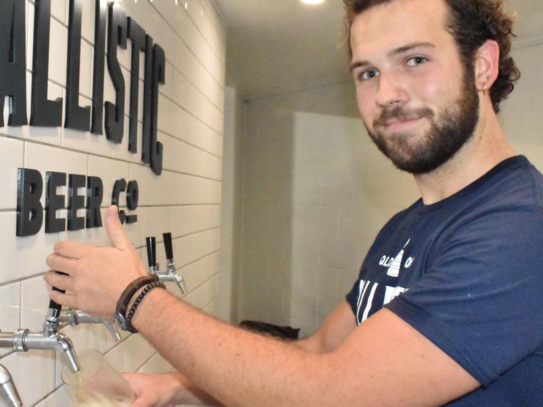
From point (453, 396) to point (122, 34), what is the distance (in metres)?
1.17

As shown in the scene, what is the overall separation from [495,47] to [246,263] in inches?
173

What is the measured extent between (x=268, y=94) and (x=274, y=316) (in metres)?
2.14

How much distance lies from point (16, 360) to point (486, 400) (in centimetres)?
83

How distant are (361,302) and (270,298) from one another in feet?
13.7

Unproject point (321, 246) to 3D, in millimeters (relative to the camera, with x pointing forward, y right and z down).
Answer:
(5077, 444, 391)

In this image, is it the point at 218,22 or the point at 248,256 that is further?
the point at 248,256

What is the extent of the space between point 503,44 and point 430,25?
0.34m

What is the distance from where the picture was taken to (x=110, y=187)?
4.68ft

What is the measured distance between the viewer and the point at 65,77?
1.15 metres

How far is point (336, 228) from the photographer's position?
4.99 meters

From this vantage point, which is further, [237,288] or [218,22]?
[237,288]

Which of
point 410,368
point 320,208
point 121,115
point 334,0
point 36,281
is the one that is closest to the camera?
point 410,368

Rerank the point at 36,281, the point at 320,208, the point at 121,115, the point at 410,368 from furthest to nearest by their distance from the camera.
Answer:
the point at 320,208 → the point at 121,115 → the point at 36,281 → the point at 410,368

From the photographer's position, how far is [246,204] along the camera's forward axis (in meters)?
5.49

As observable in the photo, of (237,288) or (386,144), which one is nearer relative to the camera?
(386,144)

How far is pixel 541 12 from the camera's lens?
10.2ft

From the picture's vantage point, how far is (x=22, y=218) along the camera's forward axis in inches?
39.2

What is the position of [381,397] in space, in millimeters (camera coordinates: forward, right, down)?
(834, 160, 285)

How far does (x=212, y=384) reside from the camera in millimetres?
882

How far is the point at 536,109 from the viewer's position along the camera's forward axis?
3.60 metres

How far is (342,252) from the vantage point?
492 cm

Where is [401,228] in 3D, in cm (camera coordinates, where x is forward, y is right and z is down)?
(130, 29, 6)
